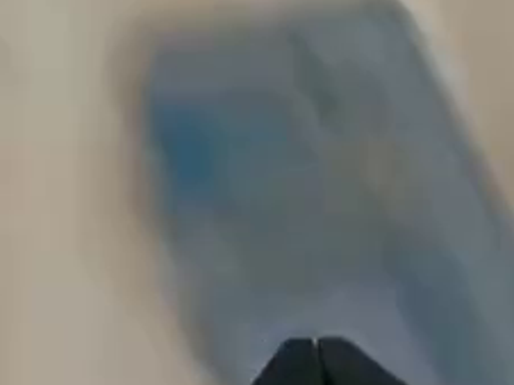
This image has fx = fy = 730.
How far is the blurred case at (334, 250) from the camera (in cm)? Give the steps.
Actual span ≈ 15.7 cm
Edge pixels: (187, 324), (484, 175)
Span in pixels = √((484 - 187)² + (324 - 175)²) = 332 px
Distance from the camera = focal length · actual span / span in pixels = 730 · 15.7 / 332 = 34.5 cm
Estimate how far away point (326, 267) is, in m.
0.323
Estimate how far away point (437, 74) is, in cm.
37.5
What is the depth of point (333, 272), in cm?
32.3
